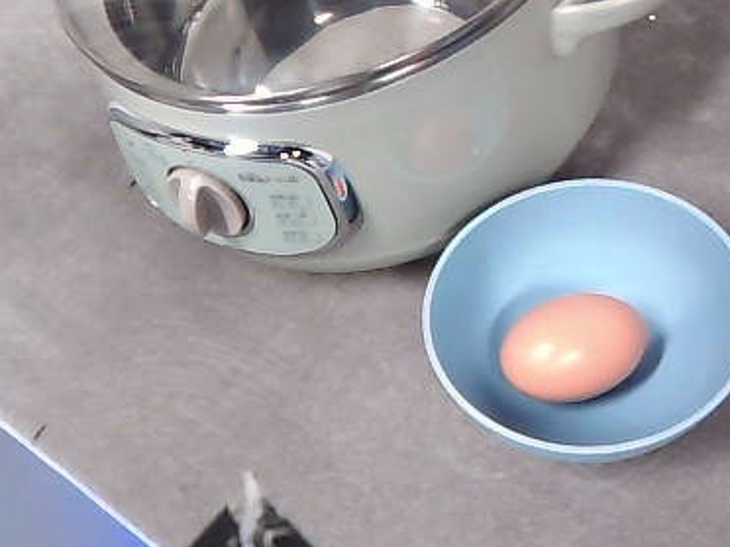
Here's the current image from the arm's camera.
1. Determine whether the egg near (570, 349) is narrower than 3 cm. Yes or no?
No.
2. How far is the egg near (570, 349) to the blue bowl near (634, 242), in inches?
About 2.4 in.
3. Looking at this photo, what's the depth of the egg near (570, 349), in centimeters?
About 35.5 cm.
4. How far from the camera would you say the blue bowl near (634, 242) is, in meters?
About 0.374 m.
